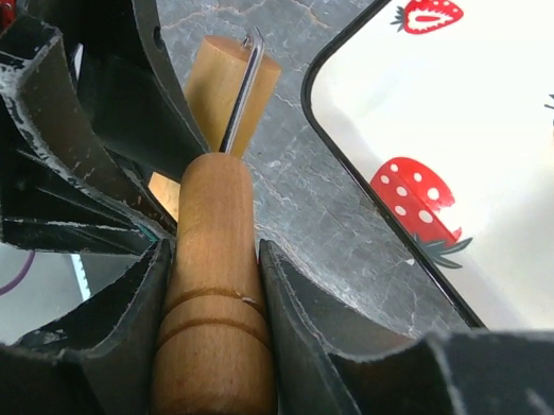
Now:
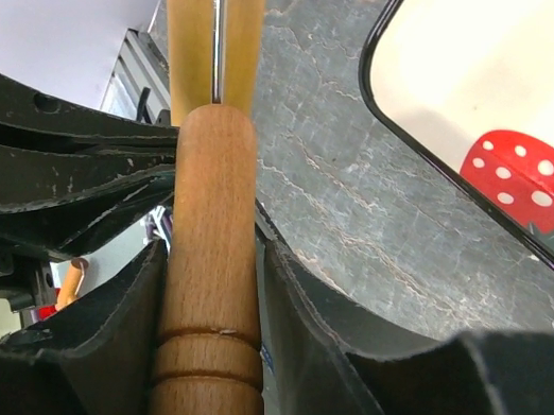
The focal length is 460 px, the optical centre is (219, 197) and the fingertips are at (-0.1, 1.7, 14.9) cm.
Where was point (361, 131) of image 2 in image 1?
[290, 133]
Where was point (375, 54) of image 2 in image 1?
[320, 71]
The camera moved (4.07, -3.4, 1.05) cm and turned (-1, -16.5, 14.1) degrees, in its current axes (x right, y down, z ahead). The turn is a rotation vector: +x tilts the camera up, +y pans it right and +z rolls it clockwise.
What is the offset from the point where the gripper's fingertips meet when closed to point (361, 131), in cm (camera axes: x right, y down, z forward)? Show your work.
In image 1: (290, 133)
Lens distortion: small
With the camera's turn undone = (290, 133) rotated by (1, 16.5, -14.1) degrees = (414, 85)
Shift in x = 414 - 361 = 53 px
Pixels from centre = 414 - 219 = 195 px
Depth = (focal length · move right - pixels from centre · move ahead) / shift = (460 · 4.07 - 195 · 1.05) / 53 = (1872.2 - 204.75) / 53 = 1667.45 / 53 = 31.5 cm
Right of the camera = (x - centre x) · depth / focal length = (361 - 219) · 31.5 / 460 = 9.7 cm
Down from the camera = (y - centre y) · depth / focal length = (131 - 197) · 31.5 / 460 = -4.5 cm
Offset = (right, down, depth) - fingertips = (9.7, -4.5, 31.5) - (-0.1, 1.7, 14.9) = (9.8, -6.2, 16.6) cm
If I closed now, would that point be between the fingertips? no
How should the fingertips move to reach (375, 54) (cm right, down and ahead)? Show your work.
In image 1: (320, 71)
Lens distortion: small
With the camera's turn undone = (320, 71) rotated by (1, 16.5, -14.1) degrees = (432, 8)
Shift in x = 432 - 375 = 57 px
Pixels from centre = 432 - 219 = 213 px
Depth = (focal length · move right - pixels from centre · move ahead) / shift = (460 · 4.07 - 213 · 1.05) / 57 = (1872.2 - 223.65) / 57 = 1648.55 / 57 = 28.9 cm
Right of the camera = (x - centre x) · depth / focal length = (375 - 219) · 28.9 / 460 = 9.8 cm
Down from the camera = (y - centre y) · depth / focal length = (54 - 197) · 28.9 / 460 = -9.0 cm
Offset = (right, down, depth) - fingertips = (9.8, -9.0, 28.9) - (-0.1, 1.7, 14.9) = (9.9, -10.7, 14.0) cm
If I closed now, would that point be between the fingertips? no
